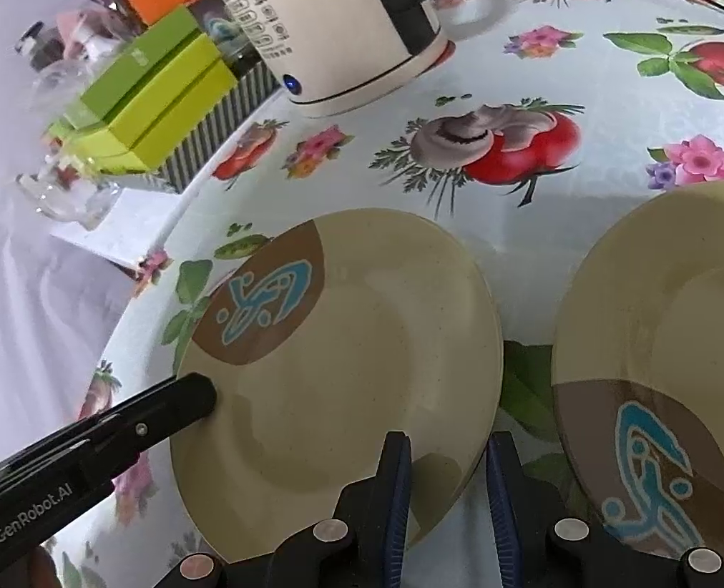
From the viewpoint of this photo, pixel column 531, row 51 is 262 millimeters away.
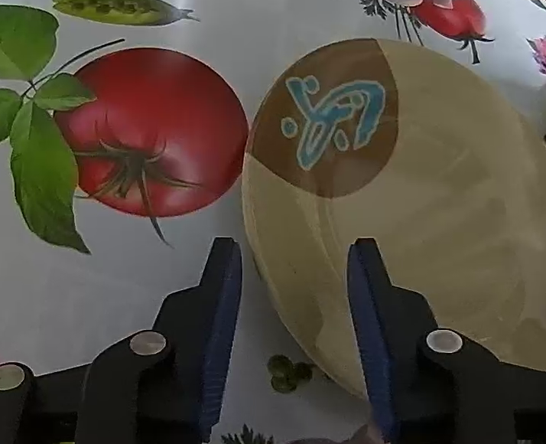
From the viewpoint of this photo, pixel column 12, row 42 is 147 millimeters away.
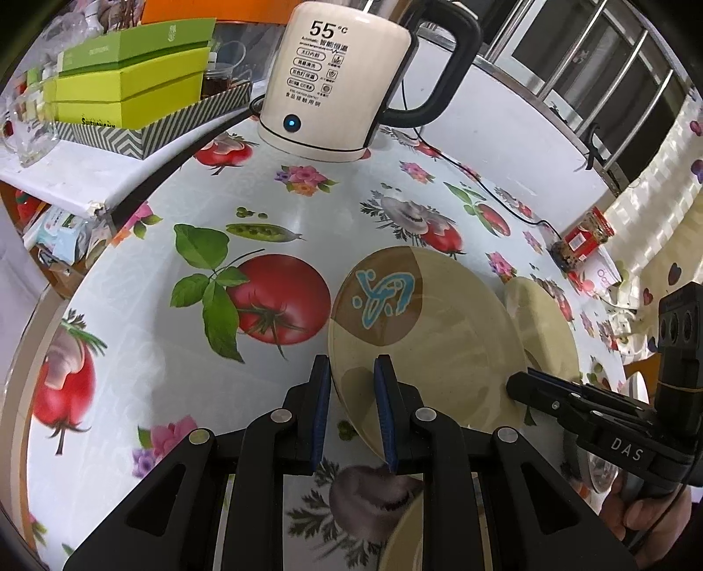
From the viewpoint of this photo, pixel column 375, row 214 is 250 millimeters away.
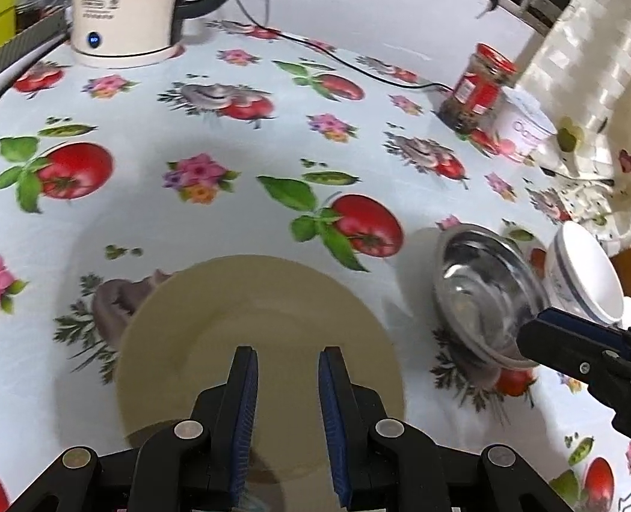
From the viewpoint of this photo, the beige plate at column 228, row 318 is 196 millimeters away.
